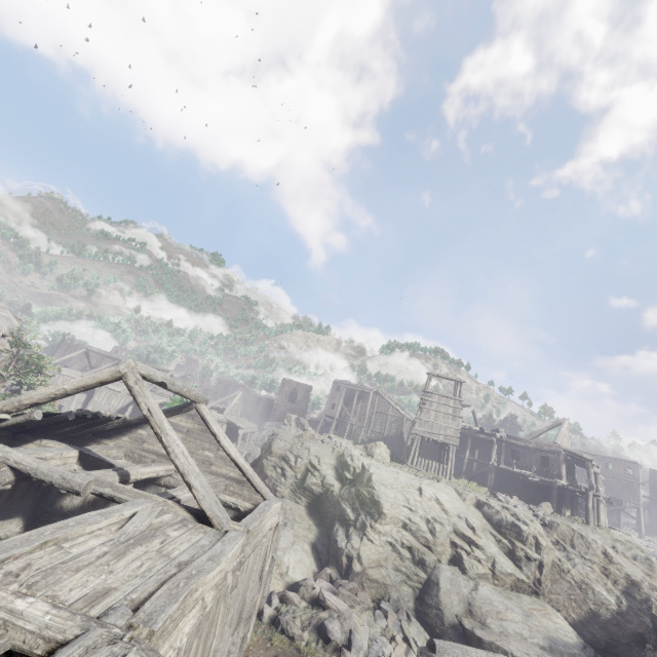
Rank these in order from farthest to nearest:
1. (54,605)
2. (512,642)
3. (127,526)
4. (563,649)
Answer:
(563,649)
(512,642)
(127,526)
(54,605)

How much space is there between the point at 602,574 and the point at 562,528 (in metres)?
2.57

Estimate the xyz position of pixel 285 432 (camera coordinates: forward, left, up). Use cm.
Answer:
(2498, 324, -792)

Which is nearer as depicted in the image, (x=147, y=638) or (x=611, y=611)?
(x=147, y=638)

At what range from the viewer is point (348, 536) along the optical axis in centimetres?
1766

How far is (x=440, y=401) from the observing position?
28.3m

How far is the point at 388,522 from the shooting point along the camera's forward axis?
1784 cm

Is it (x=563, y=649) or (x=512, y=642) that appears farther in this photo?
(x=563, y=649)

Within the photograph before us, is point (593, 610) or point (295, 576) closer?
point (295, 576)

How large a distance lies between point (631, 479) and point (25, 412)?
69.6m

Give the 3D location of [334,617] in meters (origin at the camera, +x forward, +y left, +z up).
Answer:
(12.95, -0.22, -11.39)

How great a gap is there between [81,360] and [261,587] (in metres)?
55.6

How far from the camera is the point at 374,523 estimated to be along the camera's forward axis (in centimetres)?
1775

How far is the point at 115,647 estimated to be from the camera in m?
3.62

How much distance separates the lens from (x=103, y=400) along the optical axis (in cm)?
3625

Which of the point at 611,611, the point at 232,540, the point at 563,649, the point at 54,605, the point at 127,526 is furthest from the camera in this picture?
the point at 611,611

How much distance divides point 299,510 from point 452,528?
357 inches

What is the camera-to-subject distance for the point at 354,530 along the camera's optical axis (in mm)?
17984

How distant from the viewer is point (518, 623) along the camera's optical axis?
14617mm

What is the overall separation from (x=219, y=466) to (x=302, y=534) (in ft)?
30.3

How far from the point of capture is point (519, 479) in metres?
28.8

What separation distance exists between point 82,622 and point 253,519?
5797 millimetres

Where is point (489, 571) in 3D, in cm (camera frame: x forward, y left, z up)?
(1744, -853, -1289)
